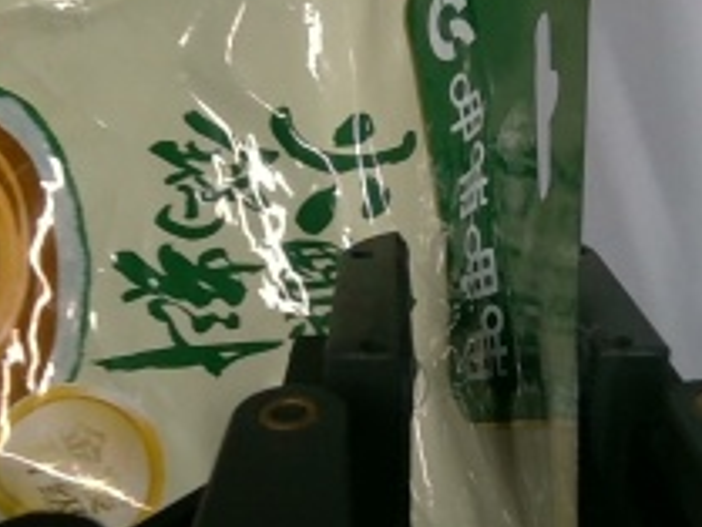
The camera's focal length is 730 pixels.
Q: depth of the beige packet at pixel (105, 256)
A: roughly 0.138 m
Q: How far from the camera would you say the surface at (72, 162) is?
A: roughly 0.144 m
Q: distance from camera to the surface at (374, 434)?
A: roughly 0.075 m
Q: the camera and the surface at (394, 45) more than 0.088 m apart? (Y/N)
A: Y
